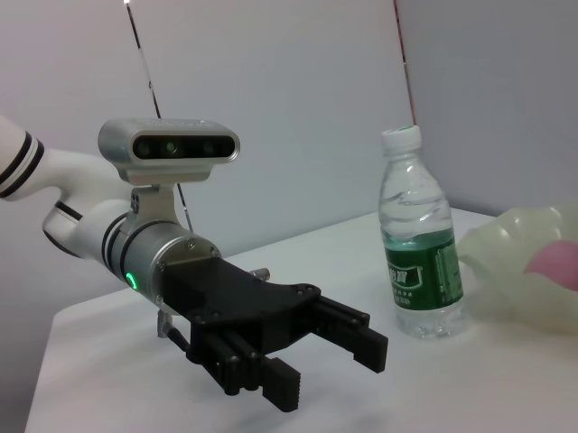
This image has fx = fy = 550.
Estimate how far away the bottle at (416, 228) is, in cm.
45.9
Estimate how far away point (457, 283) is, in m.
0.46
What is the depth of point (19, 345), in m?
0.80
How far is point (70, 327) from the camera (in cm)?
68.9
